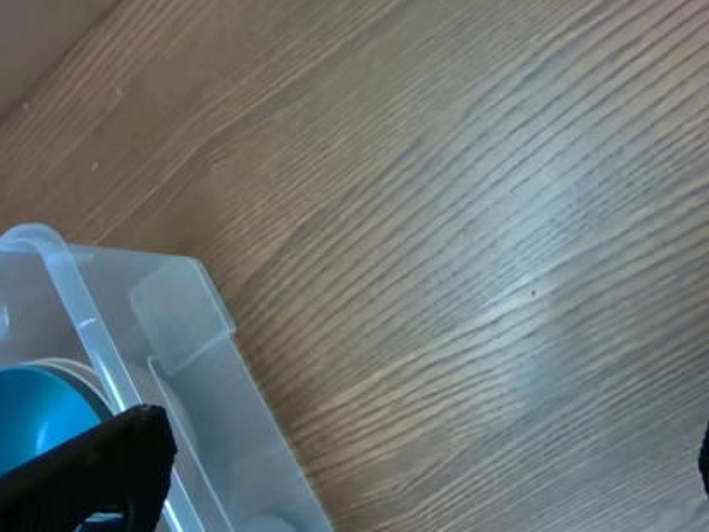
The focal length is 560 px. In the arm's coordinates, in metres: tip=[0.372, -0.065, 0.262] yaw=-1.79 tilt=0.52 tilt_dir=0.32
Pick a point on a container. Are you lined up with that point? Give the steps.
Container: pixel (45, 315)
Going straight down, the gripper lands at: (550, 293)
Offset right in the image ≈ -0.323 m
Offset up in the image ≈ -0.019 m
Image right, in the arm's axes = (cos(yaw), sin(yaw)) = (cos(-1.79), sin(-1.79)) = (-0.217, -0.976)
Image up, in the arm's axes = (-sin(yaw), cos(yaw)) = (0.976, -0.217)
Move = offset right × image right + offset up × image up = -0.323 × (-0.217, -0.976) + (-0.019) × (0.976, -0.217) = (0.052, 0.319) m
Goal = tip + move = (0.372, -0.065) + (0.052, 0.319) = (0.424, 0.254) m
Length of the move = √(0.052² + 0.319²) = 0.323 m
Lined up (within 0.02 m)? 0.323 ≥ 0.02, so no
